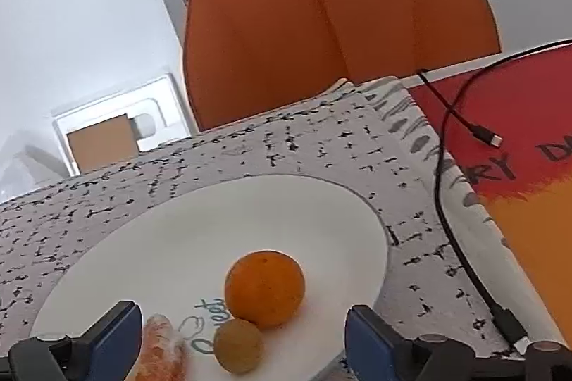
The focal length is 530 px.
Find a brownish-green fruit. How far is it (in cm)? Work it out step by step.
Position in the image: (239, 344)
Edge pixels: (213, 346), (263, 346)
Size in pixels = 263 - 213 = 50 px
Real size ≈ 2.4 cm
Depth = focal length × real size / size in pixels = 530 × 2.4 / 50 = 25.4 cm
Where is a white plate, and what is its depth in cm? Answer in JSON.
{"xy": [168, 261], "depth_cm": 34.6}
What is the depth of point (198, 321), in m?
0.30
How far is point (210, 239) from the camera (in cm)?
34.9
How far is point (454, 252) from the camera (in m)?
0.28
